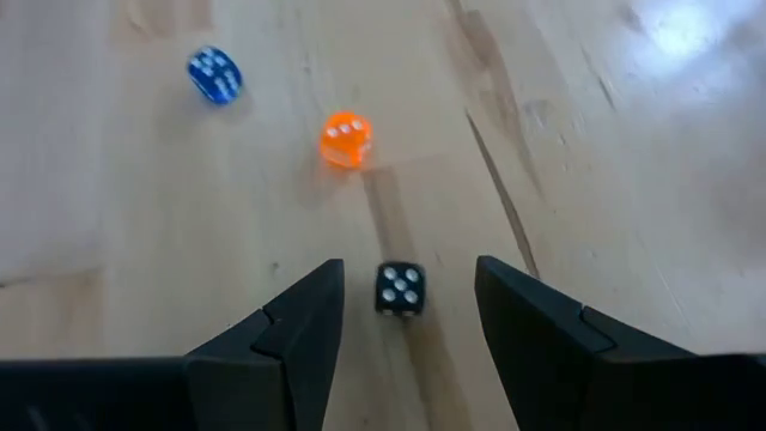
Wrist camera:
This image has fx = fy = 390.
If the orange die at (345, 139) were mistakenly moved to exactly where the blue die at (214, 73) is, would it shift to the left or right?
Left.
Suppose the lens faces north horizontally: is the blue die at (214, 73) more to the east or west of the image centre?
West.
